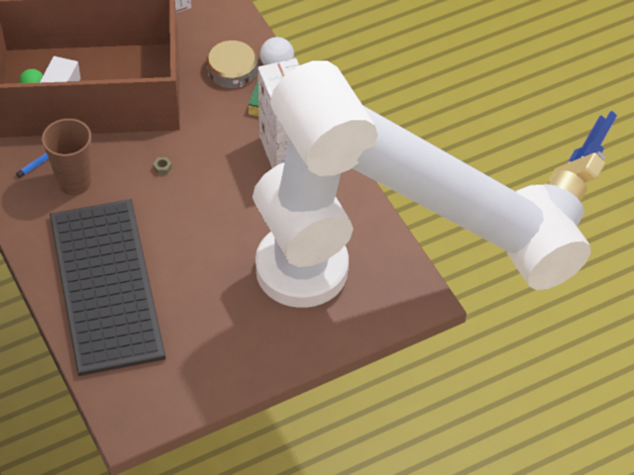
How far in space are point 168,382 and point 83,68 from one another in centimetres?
64.2

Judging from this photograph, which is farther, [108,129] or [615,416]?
[615,416]

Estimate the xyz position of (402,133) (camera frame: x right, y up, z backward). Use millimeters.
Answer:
(119, 145, -2199)

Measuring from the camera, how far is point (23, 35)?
2.67 meters

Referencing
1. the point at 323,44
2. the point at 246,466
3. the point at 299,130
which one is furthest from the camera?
the point at 323,44

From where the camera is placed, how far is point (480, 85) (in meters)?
3.71

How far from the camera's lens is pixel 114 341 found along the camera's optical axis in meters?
2.33

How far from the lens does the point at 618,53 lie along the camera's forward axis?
3.78 m

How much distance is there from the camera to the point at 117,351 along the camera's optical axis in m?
2.32

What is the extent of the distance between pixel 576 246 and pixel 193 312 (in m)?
0.58

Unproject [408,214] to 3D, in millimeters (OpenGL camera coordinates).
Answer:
(202, 51, -3479)

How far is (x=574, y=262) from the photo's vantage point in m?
2.36

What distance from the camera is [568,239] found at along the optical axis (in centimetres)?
230.7

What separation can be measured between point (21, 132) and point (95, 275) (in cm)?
32.4

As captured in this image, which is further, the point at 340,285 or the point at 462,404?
the point at 462,404

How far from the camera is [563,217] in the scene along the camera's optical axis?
2.34 metres

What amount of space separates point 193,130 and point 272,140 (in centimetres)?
17.6
